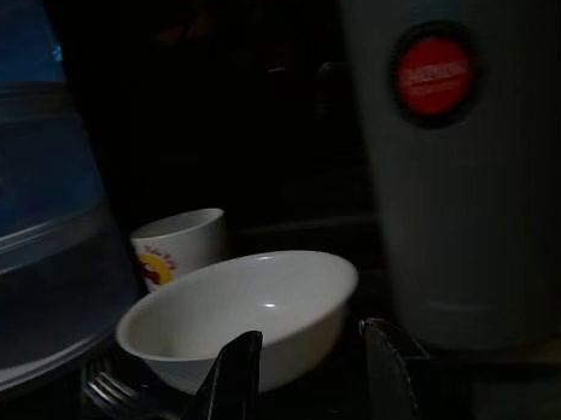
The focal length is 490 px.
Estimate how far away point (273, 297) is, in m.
0.365
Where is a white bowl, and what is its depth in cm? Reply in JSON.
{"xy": [287, 295], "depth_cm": 35.9}
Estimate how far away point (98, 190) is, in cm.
45.0
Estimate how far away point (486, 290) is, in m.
0.275
